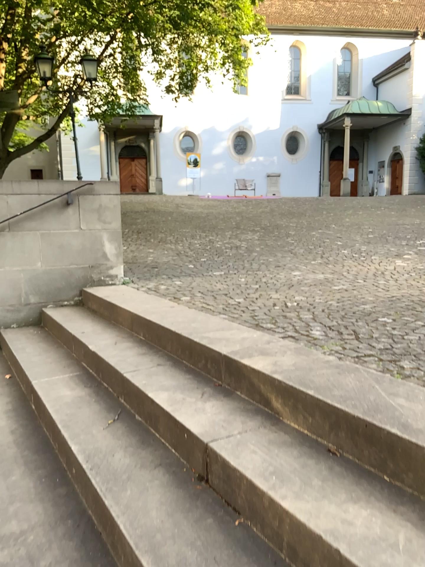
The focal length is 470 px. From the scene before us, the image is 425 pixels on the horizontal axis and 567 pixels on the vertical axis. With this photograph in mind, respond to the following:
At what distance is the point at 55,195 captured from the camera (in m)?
4.02

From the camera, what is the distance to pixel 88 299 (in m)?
3.49

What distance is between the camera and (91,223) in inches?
163

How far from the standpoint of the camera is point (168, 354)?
8.42ft

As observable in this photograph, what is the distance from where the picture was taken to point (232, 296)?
11.3ft

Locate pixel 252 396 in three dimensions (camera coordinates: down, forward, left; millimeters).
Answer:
(483, 1925, -165)

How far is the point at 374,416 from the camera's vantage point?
4.53ft

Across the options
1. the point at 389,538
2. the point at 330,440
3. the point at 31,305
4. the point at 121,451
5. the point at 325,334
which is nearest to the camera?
the point at 389,538

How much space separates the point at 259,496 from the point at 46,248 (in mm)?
3194

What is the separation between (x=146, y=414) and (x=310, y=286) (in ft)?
6.67

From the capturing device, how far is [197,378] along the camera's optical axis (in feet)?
7.14

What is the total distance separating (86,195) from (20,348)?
1.51 m

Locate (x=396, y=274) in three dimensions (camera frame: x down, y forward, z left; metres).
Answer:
(-0.02, 4.00, -1.56)

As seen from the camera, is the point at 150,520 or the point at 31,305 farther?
the point at 31,305

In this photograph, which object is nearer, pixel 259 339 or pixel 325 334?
pixel 259 339

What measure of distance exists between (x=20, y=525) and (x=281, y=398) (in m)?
1.00

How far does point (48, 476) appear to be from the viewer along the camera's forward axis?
6.38 ft

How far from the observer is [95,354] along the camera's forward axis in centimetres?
264

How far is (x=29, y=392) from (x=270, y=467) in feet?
6.29

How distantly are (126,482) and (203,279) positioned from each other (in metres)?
2.47

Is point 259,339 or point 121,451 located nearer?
point 121,451

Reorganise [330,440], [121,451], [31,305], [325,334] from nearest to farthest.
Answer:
[330,440] → [121,451] → [325,334] → [31,305]

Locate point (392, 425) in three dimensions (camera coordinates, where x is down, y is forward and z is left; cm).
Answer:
(41, 132, -50)
